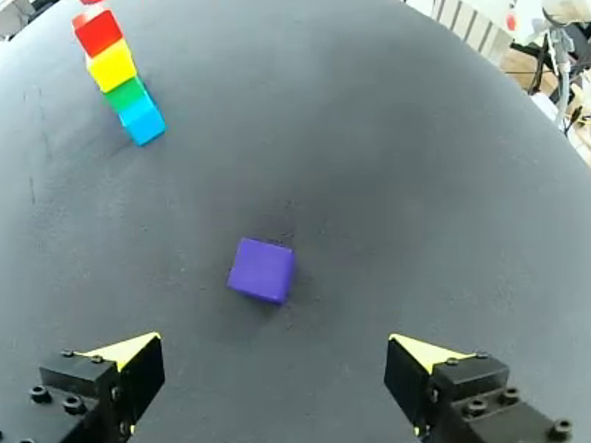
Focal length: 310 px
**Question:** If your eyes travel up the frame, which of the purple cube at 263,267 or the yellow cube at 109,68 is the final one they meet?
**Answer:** the yellow cube

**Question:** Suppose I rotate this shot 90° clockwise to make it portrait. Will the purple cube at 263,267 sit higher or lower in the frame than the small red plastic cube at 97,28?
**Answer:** lower

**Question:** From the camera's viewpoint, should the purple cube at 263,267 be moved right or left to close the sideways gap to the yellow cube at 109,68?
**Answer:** left

